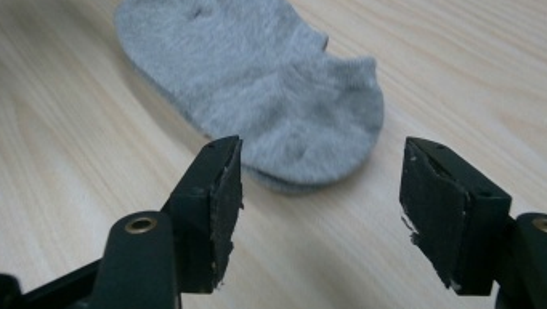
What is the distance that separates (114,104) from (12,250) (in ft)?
0.260

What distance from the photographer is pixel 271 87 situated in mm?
163

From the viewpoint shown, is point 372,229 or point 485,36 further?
point 485,36

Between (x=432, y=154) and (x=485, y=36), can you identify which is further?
(x=485, y=36)

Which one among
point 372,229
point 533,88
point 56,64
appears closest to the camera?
point 372,229

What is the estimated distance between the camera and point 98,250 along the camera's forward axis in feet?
0.498

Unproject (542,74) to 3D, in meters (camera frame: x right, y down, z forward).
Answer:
(0.145, -0.043, 0.178)

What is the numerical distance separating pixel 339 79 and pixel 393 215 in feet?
0.227

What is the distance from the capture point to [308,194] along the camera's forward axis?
15.6 centimetres

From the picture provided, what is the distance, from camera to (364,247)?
144mm

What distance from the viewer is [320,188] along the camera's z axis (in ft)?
0.516

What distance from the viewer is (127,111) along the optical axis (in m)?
0.184

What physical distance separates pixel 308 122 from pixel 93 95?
118mm

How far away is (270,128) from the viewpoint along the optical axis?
15.7 cm

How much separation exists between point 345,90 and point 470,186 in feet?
0.351

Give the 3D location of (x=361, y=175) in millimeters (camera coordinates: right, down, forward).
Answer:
(41, 9, 159)

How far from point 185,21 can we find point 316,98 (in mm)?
90

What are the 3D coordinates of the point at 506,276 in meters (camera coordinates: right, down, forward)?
(0.044, 0.023, 0.065)

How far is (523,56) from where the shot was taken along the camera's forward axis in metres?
0.184

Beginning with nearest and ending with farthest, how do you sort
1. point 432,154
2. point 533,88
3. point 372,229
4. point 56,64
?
point 432,154, point 372,229, point 533,88, point 56,64

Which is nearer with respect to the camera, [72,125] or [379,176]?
[379,176]

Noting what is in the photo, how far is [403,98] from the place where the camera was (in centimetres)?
17.7

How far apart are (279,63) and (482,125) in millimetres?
105
